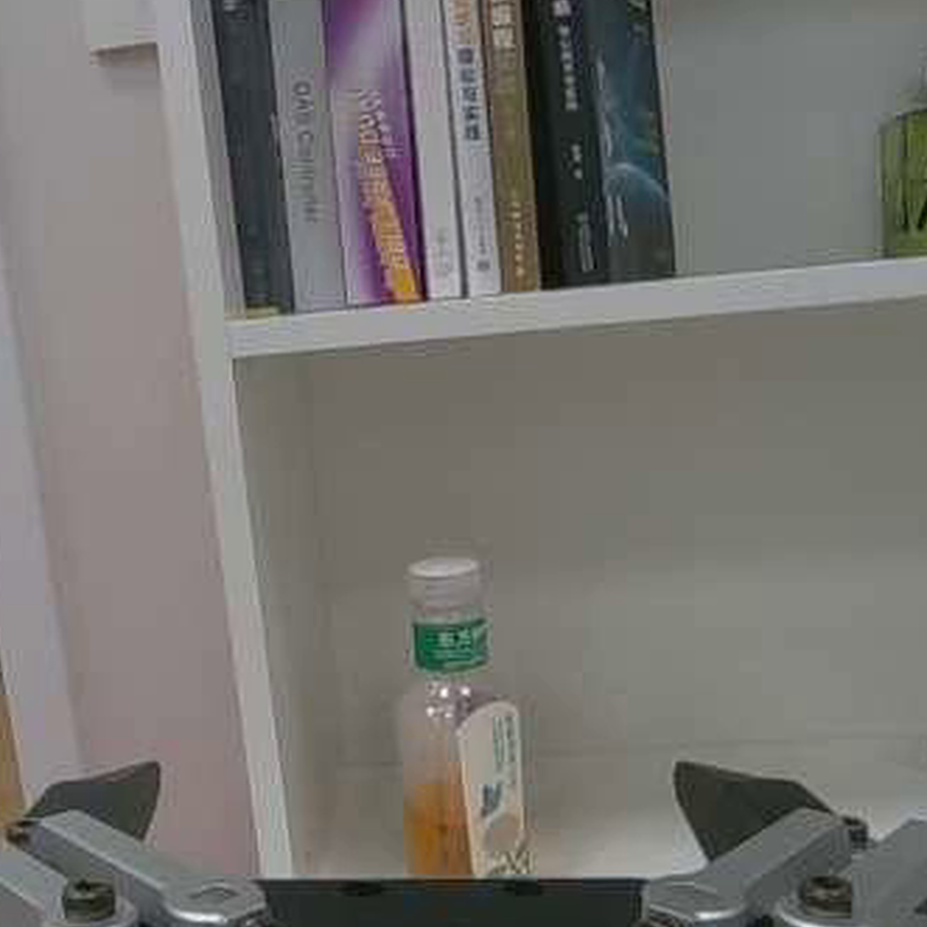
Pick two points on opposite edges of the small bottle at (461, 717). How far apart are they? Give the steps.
Physical size ≈ 6.6 cm
Edge pixels: (399, 722), (517, 713)
Size in the image = sqrt((517 - 399)^2 + (722 - 713)^2) = 118 px
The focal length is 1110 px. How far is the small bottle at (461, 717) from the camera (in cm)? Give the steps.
Depth = focal length * physical size / size in the image = 1110 * 6.6 / 118 = 62.1 cm
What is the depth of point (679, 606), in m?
0.804
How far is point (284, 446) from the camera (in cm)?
68.5
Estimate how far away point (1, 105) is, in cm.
77.6
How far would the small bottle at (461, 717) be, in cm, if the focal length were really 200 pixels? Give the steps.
Depth = focal length * physical size / size in the image = 200 * 6.6 / 118 = 11.2 cm
